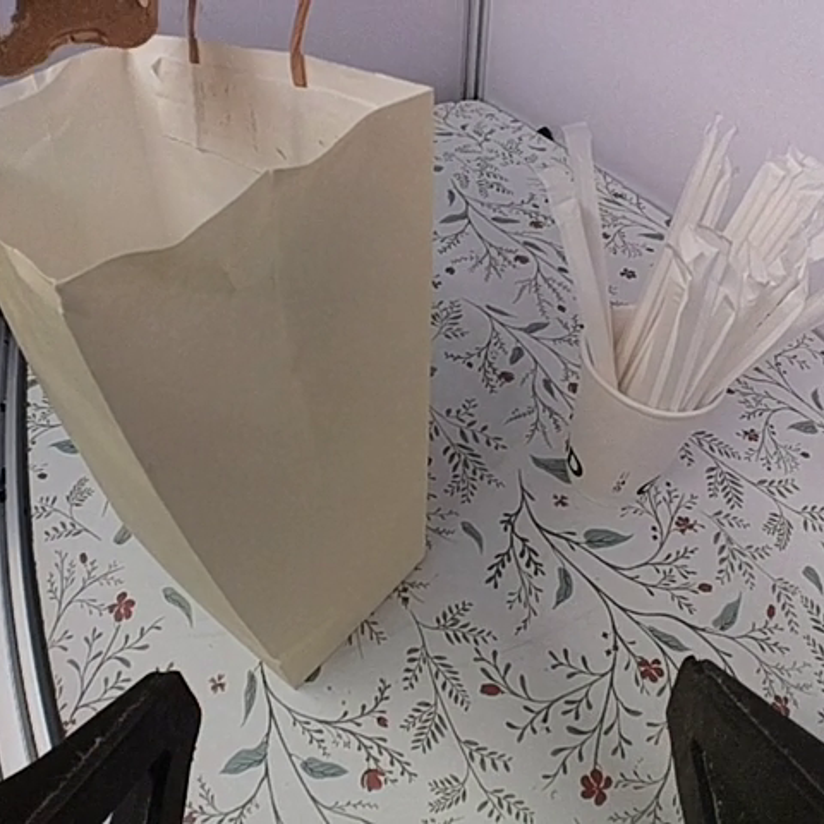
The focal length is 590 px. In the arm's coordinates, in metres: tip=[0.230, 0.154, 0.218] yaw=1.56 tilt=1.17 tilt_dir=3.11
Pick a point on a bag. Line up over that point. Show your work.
Bag: pixel (146, 170)
Going straight down, the gripper lands at: (414, 793)
Offset right in the picture: about -0.135 m
Offset up in the picture: about 0.238 m
Picture right, in the arm's axes = (cos(yaw), sin(yaw)) = (cos(1.56), sin(1.56)) = (0.011, 1.000)
Picture up, in the arm's axes = (-sin(yaw), cos(yaw)) = (-1.000, 0.011)
Move = offset right * picture right + offset up * picture up = -0.135 * (0.011, 1.000) + 0.238 * (-1.000, 0.011) = (-0.239, -0.132) m
Target = tip + move = (0.230, 0.154) + (-0.239, -0.132) = (-0.009, 0.022) m
Distance to move = sqrt((-0.239)^2 + (-0.132)^2) = 0.273 m
Lined up before the move (within 0.02 m)? 0.273 >= 0.02, so no
